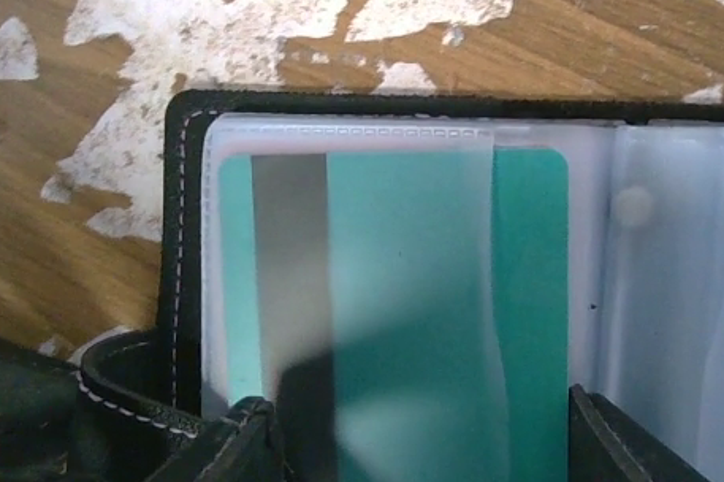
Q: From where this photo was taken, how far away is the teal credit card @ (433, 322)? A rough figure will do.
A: around 9cm
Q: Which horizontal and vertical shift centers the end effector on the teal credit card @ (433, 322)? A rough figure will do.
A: 0cm right; 2cm up
